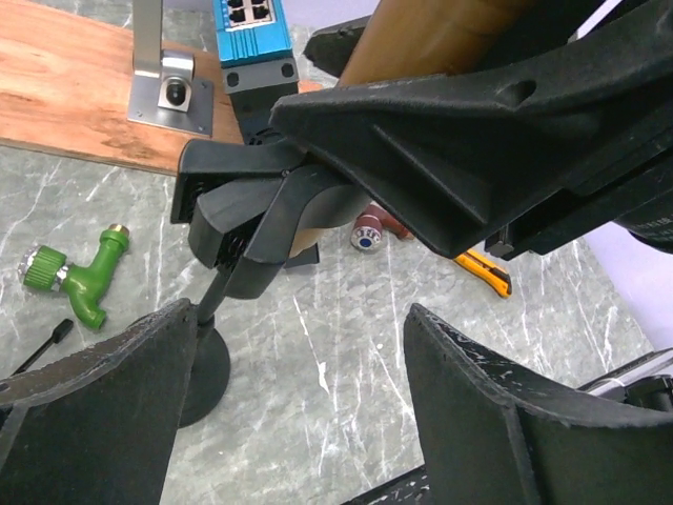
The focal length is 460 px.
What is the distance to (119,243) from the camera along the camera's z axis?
1.438ft

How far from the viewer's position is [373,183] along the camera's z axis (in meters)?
0.16

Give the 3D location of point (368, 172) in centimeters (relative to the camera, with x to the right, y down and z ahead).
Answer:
(1.1, -2.8, 15.9)

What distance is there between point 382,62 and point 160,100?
0.47 meters

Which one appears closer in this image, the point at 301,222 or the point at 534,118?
the point at 534,118

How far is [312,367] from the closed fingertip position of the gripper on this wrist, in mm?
353

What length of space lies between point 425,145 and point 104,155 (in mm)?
455

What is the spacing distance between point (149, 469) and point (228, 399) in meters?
0.34

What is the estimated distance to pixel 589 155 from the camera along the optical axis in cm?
11.2

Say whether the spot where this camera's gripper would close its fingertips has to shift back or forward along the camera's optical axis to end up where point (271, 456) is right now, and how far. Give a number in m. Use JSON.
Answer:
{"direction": "forward", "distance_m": 0.275}

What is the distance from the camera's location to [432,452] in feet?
0.36

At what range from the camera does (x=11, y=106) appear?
468 mm

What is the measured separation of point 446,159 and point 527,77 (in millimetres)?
36

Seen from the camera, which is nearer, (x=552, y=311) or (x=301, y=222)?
(x=301, y=222)

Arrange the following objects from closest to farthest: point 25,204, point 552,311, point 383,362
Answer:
point 25,204 → point 383,362 → point 552,311

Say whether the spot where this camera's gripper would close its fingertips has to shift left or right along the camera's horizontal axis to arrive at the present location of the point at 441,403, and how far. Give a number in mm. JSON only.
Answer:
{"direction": "right", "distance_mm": 36}

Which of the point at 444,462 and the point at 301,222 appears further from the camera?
the point at 301,222

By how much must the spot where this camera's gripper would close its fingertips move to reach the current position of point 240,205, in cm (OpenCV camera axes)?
(-2.2, -3.5, 0.9)

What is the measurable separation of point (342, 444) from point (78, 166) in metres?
0.41

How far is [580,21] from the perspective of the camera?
0.460ft

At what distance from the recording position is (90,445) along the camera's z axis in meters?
0.08

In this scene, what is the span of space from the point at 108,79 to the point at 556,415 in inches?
24.16

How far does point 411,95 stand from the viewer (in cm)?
12.9

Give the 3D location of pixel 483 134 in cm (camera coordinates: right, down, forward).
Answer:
(4.1, -3.3, 12.9)

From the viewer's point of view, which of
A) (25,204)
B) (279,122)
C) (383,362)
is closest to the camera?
(279,122)

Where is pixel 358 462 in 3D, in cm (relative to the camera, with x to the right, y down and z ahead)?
(2.2, 21.2, 45.7)

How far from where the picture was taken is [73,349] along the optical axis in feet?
1.29
